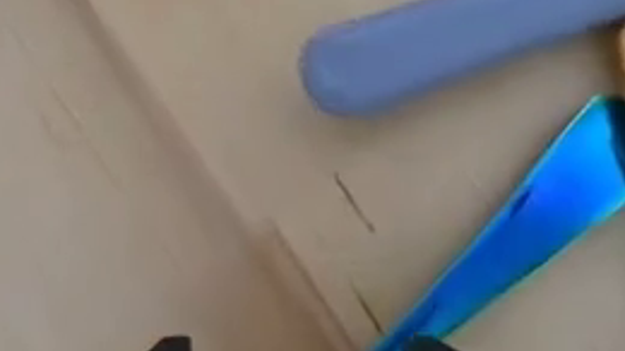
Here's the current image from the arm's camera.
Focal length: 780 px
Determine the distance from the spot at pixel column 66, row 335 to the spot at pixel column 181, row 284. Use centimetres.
Approx. 2.6 centimetres
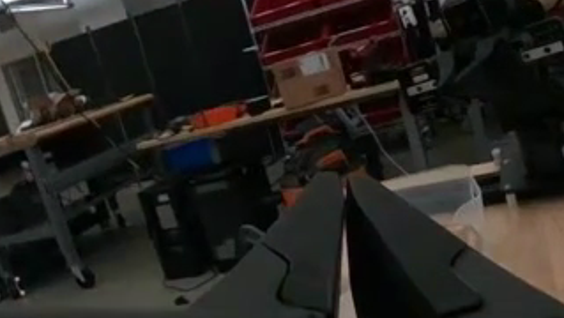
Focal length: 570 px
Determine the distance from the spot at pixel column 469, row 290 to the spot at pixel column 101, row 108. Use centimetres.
Approx. 419.8 centimetres
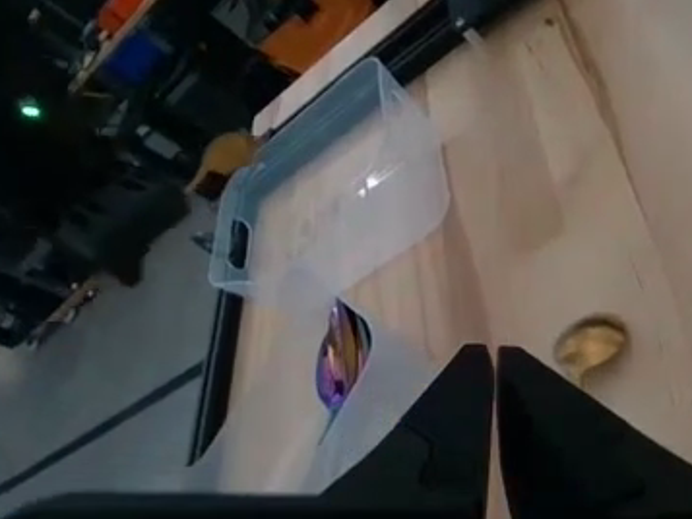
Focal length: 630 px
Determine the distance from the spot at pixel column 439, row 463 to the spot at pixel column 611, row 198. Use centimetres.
Approx. 33.6 centimetres
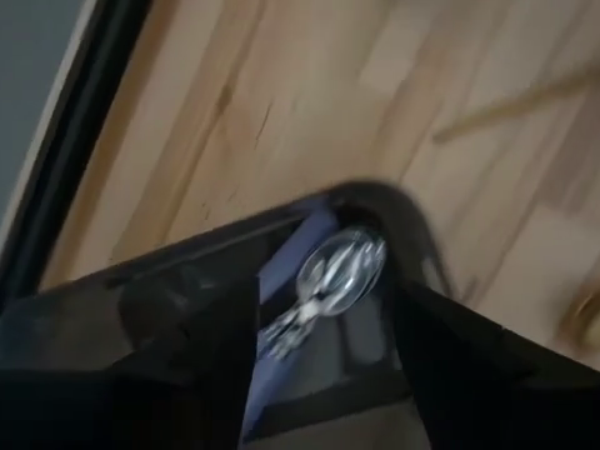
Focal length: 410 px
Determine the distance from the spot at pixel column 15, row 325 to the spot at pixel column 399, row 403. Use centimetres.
Approx. 24.1 centimetres
